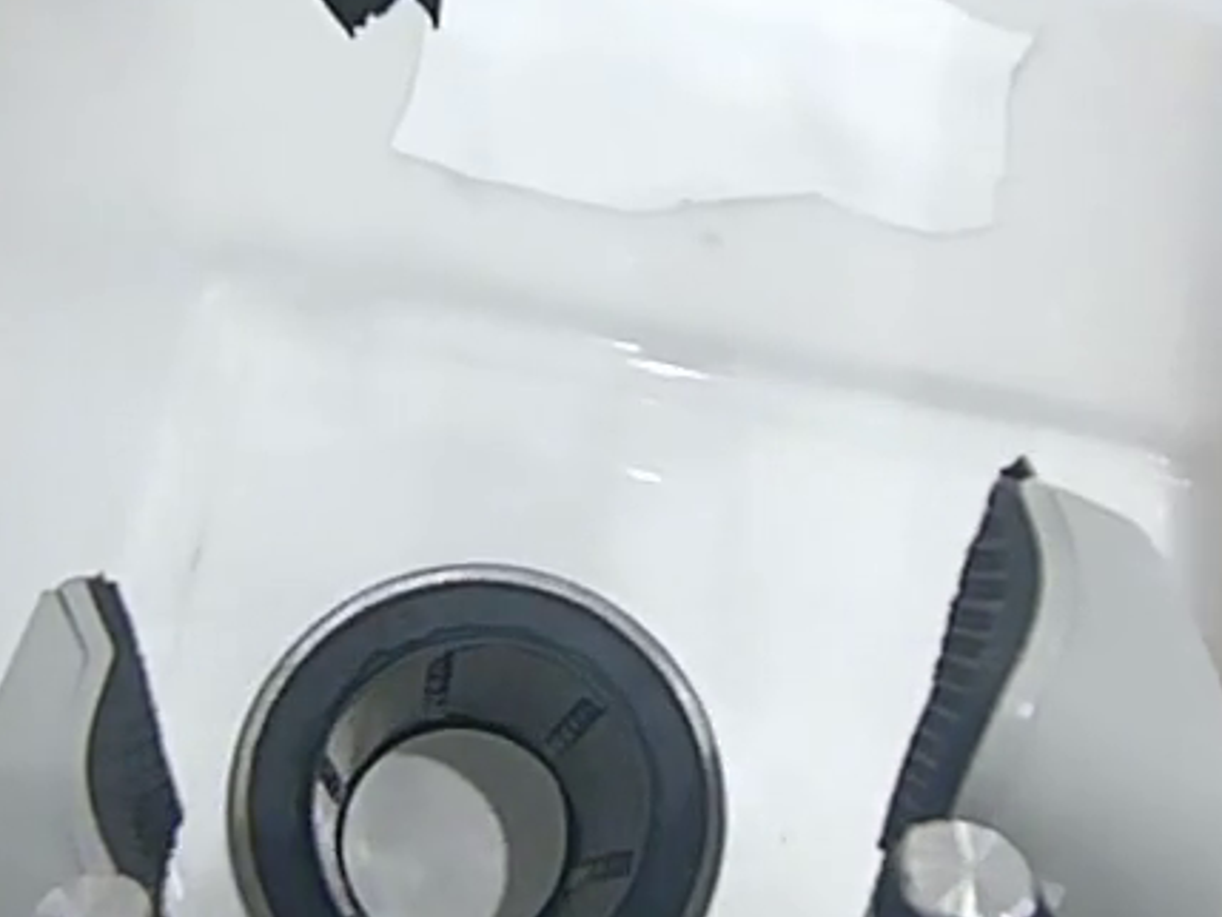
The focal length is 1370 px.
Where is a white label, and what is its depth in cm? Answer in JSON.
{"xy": [713, 78], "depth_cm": 16.6}
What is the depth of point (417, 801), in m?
0.20
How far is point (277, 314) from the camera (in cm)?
22.6
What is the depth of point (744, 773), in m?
0.22
